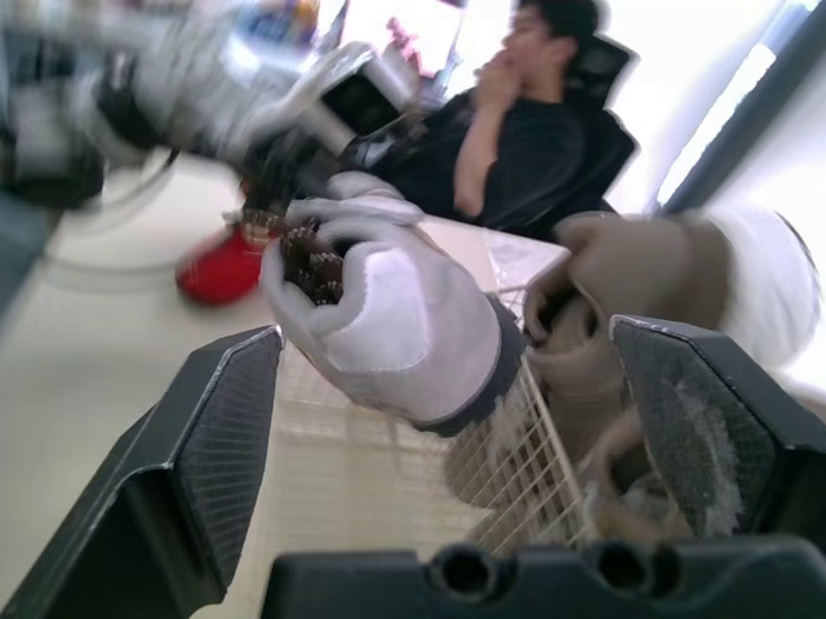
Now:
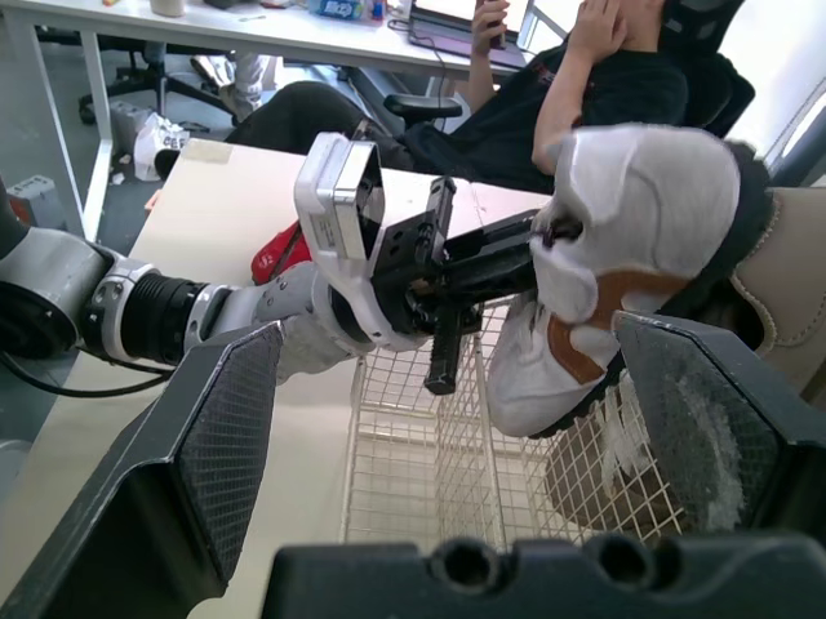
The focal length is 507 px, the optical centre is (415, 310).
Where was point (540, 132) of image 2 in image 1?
[455, 166]
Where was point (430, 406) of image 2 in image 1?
[344, 409]
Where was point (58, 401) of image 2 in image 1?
out of view
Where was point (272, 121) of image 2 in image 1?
hidden
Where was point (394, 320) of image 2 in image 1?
moved
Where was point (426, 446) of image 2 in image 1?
[339, 445]
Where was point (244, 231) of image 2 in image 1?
[167, 239]
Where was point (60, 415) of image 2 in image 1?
out of view
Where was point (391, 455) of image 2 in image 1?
[306, 453]
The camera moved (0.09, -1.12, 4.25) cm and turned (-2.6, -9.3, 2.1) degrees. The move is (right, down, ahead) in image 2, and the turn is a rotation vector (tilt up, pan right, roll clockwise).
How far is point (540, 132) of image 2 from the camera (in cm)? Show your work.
Match in image 1: (455, 166)
Lens distortion: small
Without the rotation = (455, 166) rotated by (2.6, 9.3, -2.1) degrees = (535, 134)
Disparity in x = 535 - 540 = -5 px, too small to triangulate
Depth by eye ≈ 92.7 cm
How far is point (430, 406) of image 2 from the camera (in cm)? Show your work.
Match in image 1: (344, 409)
Lens distortion: small
Without the rotation = (344, 409) rotated by (2.6, 9.3, -2.1) degrees = (430, 385)
Disparity in y = 385 - 406 = -21 px
Pixels from centre = 385 - 310 = 75 px
Depth = (focal length × move down - pixels from centre × move ahead) / disparity = (507 × (-1.12) - 75 × 4.25) / (-21) = (-567.84 - 318.75) / (-21) = -886.59 / (-21) = 42.2 cm
